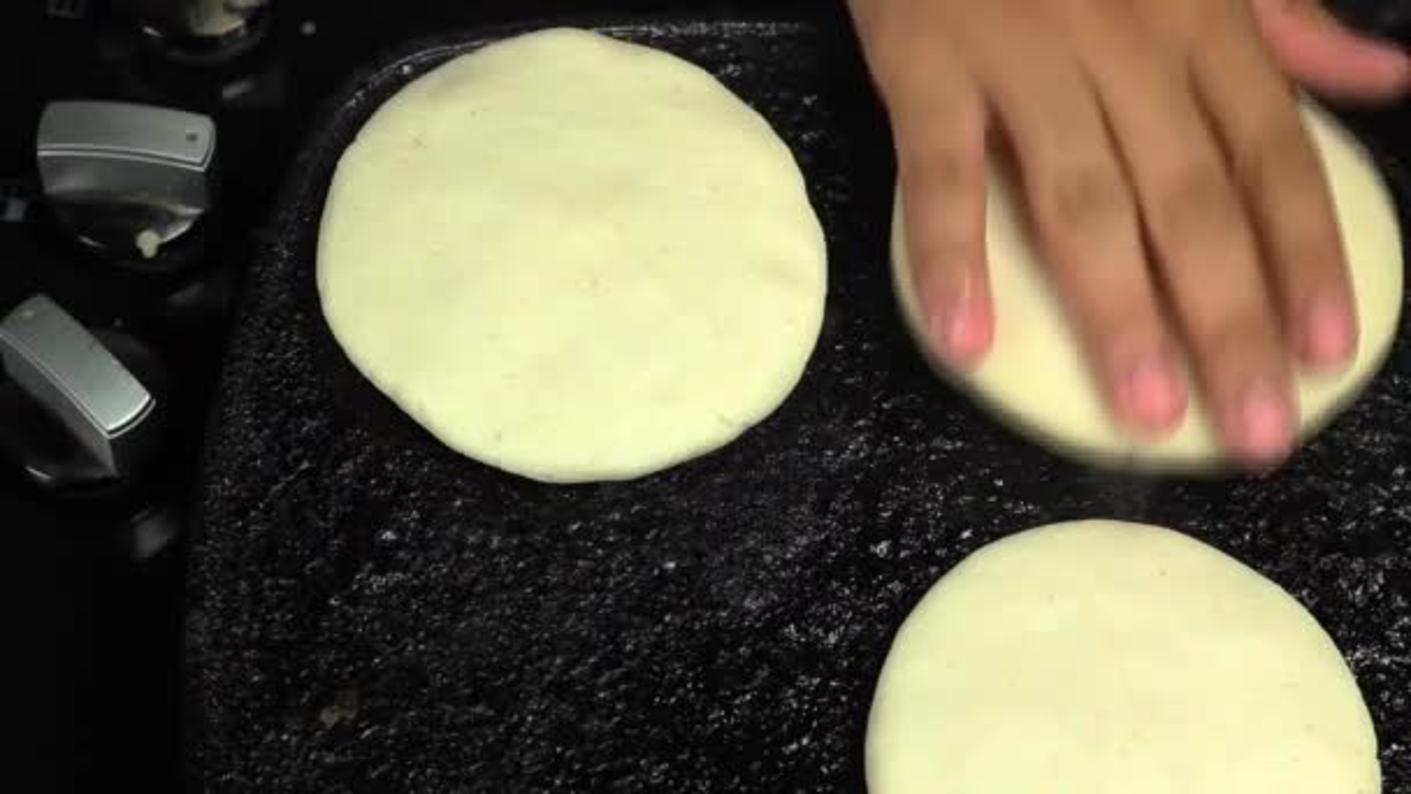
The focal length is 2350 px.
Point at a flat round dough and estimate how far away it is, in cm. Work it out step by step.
Pixel: (1054, 354)
Opposite edges: (943, 372), (1398, 270)
Size in the image = sqrt((1398 - 943)^2 + (372 - 270)^2) = 466 px
True size: about 10.5 cm
Distance = focal length * true size / size in the image = 2350 * 10.5 / 466 = 53.0 cm
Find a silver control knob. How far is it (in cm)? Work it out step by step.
Pixel: (126, 172)
Opposite edges: (38, 154), (214, 191)
Size in the image = sqrt((214 - 38)^2 + (191 - 154)^2) = 180 px
True size: about 4.3 cm
Distance = focal length * true size / size in the image = 2350 * 4.3 / 180 = 56.1 cm
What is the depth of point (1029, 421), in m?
0.525
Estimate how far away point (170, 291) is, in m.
0.581
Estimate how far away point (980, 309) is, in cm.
52.3
